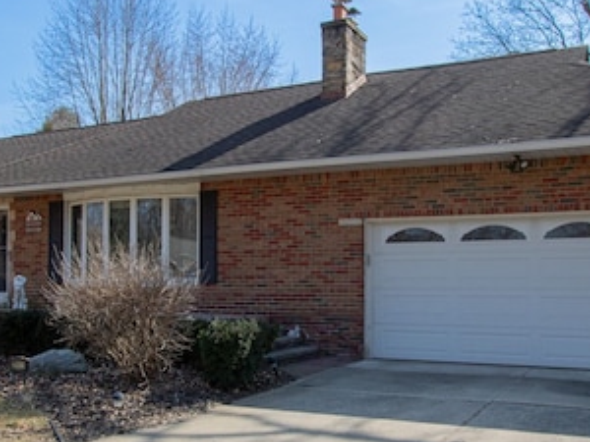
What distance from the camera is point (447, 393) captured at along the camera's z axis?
26.1ft

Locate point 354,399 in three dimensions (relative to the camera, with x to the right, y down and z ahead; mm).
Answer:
(640, 1923, 7695)

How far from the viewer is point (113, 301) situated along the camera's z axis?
8317 mm

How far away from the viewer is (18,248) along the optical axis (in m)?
13.9

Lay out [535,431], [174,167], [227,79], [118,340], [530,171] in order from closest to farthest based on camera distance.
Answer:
[535,431], [118,340], [530,171], [174,167], [227,79]

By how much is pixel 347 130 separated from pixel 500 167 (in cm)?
255

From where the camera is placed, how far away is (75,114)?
93.5 feet

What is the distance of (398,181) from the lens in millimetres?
10670

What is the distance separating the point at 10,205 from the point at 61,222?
152 cm

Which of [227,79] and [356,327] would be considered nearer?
[356,327]

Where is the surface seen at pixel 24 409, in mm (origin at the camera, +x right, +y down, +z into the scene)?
(-2770, 1933, 7235)

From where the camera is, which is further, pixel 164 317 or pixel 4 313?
pixel 4 313

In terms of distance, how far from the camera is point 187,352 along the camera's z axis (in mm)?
8993

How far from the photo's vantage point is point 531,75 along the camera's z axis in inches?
479

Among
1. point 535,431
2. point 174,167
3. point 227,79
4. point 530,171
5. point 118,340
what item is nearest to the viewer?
point 535,431

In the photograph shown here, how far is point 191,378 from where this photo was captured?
852cm

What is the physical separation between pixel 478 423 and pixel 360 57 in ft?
29.8

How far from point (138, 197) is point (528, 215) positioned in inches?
258

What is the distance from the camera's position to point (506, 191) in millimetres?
10007

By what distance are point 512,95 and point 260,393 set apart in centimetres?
626

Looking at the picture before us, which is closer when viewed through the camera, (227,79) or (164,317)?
(164,317)

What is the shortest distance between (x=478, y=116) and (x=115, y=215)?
21.2 ft

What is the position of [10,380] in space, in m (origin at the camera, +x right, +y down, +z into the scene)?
(-3.60, 2.02, 8.95)
